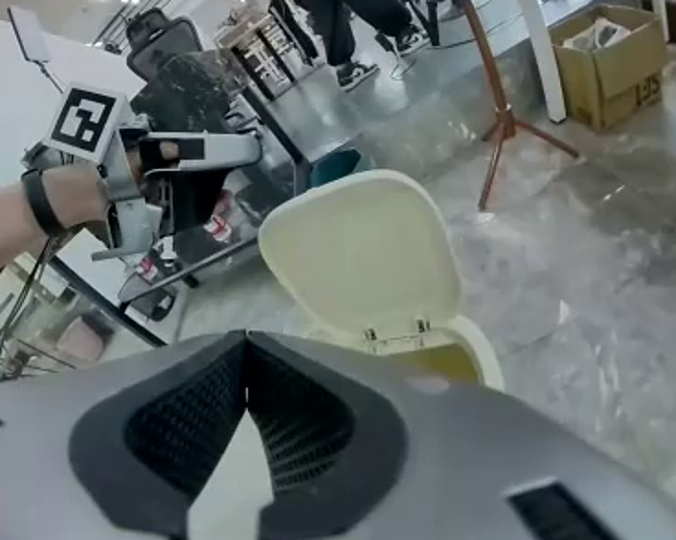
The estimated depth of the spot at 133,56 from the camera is 1.026m.
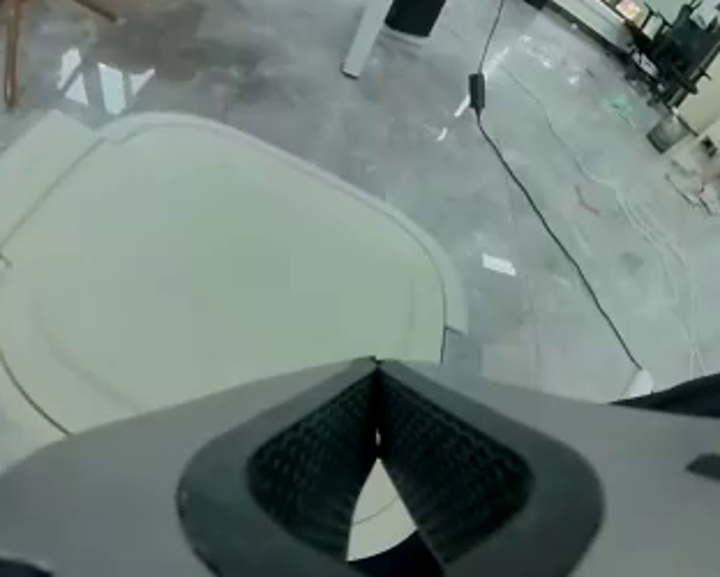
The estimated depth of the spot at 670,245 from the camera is 1.192m.
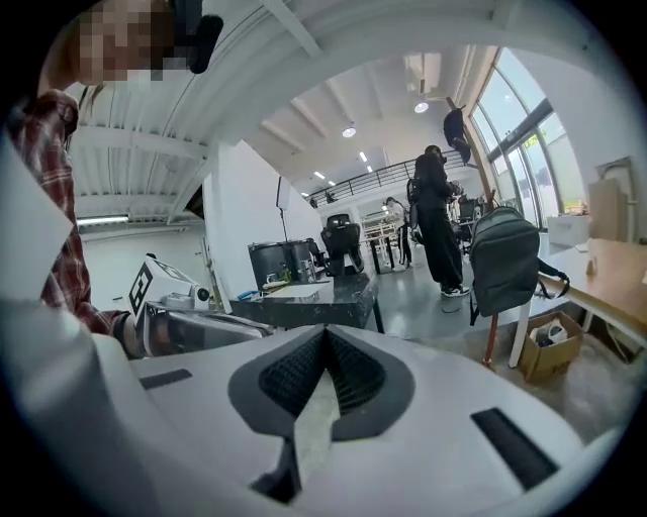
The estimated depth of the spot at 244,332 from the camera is 0.109m.
